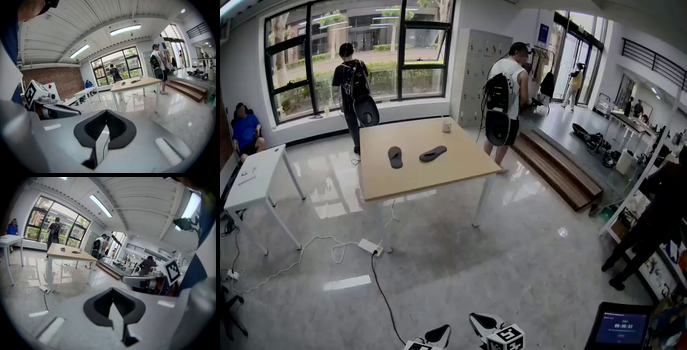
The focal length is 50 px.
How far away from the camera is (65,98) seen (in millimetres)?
2370

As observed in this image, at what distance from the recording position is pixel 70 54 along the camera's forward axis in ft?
7.117

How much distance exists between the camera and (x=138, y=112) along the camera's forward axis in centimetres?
96.9

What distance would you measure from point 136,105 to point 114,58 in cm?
315.6

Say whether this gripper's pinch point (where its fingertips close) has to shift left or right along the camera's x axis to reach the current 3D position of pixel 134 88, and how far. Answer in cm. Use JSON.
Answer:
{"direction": "right", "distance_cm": 45.7}

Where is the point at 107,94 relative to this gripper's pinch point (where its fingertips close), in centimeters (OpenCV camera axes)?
(-4.9, 52.4, 268.8)

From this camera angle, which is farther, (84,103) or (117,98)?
(84,103)

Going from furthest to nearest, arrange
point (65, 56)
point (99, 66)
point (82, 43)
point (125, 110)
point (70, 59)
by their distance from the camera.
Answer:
point (99, 66)
point (70, 59)
point (65, 56)
point (82, 43)
point (125, 110)

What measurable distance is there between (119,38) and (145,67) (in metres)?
2.079

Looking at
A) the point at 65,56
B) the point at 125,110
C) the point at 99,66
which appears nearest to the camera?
the point at 125,110

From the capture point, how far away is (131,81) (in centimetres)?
117.2

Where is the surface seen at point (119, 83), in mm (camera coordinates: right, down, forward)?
(304, -33, 1356)

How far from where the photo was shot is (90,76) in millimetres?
3734

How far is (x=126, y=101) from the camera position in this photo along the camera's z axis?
1657 mm

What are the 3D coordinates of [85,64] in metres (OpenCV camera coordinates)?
(-1.791, -1.625, 3.586)

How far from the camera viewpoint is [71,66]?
9.586ft

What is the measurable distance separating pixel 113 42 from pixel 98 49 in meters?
1.000

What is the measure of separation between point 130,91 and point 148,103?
3.796 ft

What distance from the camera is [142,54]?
223.2cm

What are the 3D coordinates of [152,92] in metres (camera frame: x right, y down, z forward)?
(1.680, 0.286, 1.531)

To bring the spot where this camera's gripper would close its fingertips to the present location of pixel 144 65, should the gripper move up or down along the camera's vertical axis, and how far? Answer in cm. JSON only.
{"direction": "up", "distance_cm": 115.2}

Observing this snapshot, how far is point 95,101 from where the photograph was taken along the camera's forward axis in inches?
94.17

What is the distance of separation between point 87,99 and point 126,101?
1.255 metres

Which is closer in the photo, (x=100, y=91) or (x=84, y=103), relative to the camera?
(x=84, y=103)

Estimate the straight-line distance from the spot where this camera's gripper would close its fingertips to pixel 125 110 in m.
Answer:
1.383

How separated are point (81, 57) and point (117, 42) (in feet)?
8.432

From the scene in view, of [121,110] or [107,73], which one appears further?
[107,73]
